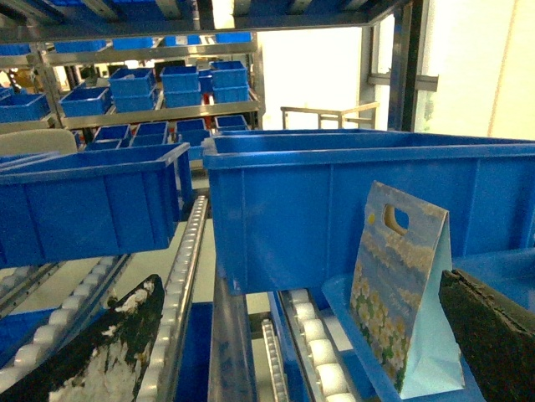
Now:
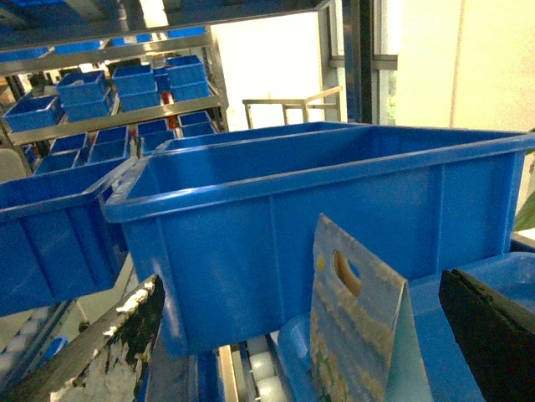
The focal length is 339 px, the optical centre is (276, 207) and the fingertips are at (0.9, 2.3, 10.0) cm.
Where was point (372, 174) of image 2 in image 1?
[418, 158]
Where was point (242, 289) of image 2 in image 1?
[298, 243]
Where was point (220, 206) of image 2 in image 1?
[291, 168]
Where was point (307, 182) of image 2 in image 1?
[363, 157]
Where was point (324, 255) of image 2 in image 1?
[375, 211]
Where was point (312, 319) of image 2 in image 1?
[356, 269]
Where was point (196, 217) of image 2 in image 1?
[272, 174]
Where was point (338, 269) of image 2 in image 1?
[386, 222]
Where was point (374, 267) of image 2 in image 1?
[422, 207]
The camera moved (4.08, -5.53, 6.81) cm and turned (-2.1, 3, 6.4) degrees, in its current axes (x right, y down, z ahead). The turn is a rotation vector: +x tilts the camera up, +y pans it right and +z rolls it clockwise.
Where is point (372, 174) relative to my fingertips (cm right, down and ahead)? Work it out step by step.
Match in image 1: (418, 158)
Lens distortion: small
With the camera's turn undone = (418, 158) rotated by (2.1, -3, -6.4) degrees = (392, 132)
Shift in y = 132 - 174 = -42 px
Pixels from centre = 132 - 207 = -75 px
Depth = (focal length * move down - pixels from centre * move ahead) / shift = (339 * (-5.53) - (-75) * 6.81) / (-42) = (-1874.67 - (-510.75)) / (-42) = -1363.92 / (-42) = 32.5 cm
Right of the camera = (x - centre x) * depth / focal length = (372 - 276) * 32.5 / 339 = 9.2 cm
Down from the camera = (y - centre y) * depth / focal length = (174 - 207) * 32.5 / 339 = -3.2 cm
Offset = (right, down, depth) - fingertips = (9.2, -3.2, 32.5) - (0.9, 2.3, 10.0) = (8.3, -5.5, 22.5) cm
Between the fingers? no
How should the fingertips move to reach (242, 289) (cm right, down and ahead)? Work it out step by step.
Match in image 1: (298, 243)
Lens distortion: small
With the camera's turn undone = (298, 243) rotated by (2.1, -3, -6.4) degrees = (283, 229)
Shift in y = 229 - 289 = -60 px
Pixels from centre = 229 - 207 = 22 px
Depth = (focal length * move down - pixels from centre * move ahead) / shift = (339 * (-5.53) - 22 * 6.81) / (-60) = (-1874.67 - 149.82) / (-60) = -2024.49 / (-60) = 33.7 cm
Right of the camera = (x - centre x) * depth / focal length = (242 - 276) * 33.7 / 339 = -3.4 cm
Down from the camera = (y - centre y) * depth / focal length = (289 - 207) * 33.7 / 339 = 8.2 cm
Offset = (right, down, depth) - fingertips = (-3.4, 8.2, 33.7) - (0.9, 2.3, 10.0) = (-4.3, 5.9, 23.7) cm
Between the fingers? no
